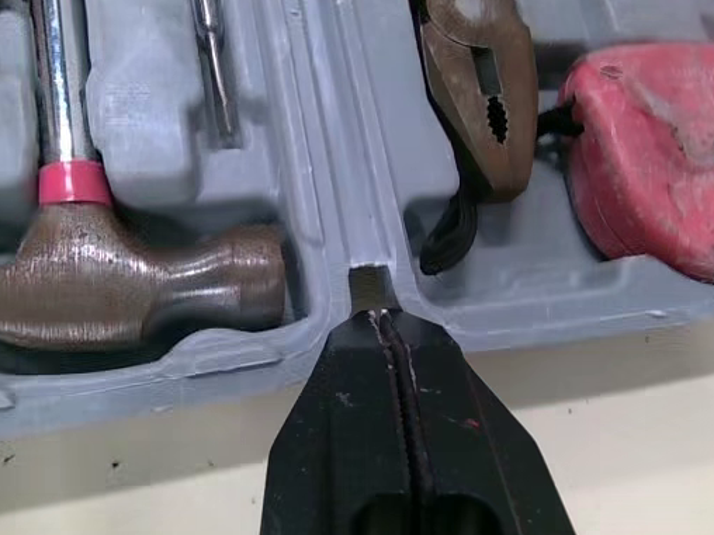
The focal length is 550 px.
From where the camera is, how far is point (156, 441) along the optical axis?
0.101m

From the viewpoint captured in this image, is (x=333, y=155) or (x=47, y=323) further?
(x=333, y=155)

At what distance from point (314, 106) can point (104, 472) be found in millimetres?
79

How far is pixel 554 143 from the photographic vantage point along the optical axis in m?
0.134

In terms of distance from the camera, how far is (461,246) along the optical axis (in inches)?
4.27

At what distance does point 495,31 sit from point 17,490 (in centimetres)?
13.3

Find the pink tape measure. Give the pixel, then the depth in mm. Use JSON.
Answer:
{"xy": [676, 179], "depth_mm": 120}

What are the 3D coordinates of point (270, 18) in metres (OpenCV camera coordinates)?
(-0.017, -0.050, 0.110)

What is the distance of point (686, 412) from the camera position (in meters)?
0.128

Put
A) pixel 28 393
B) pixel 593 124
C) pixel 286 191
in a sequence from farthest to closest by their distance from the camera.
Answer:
pixel 593 124
pixel 286 191
pixel 28 393

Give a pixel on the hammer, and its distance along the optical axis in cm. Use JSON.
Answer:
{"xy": [92, 277], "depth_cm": 8.9}

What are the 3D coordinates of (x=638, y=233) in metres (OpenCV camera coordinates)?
(0.060, -0.007, 0.119)

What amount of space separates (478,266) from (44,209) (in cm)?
8.4

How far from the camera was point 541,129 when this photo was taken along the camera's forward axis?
0.130m

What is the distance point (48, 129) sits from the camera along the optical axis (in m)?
0.098

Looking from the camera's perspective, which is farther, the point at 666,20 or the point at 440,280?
the point at 666,20

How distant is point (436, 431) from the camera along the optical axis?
0.210ft

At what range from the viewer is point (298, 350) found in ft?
0.307
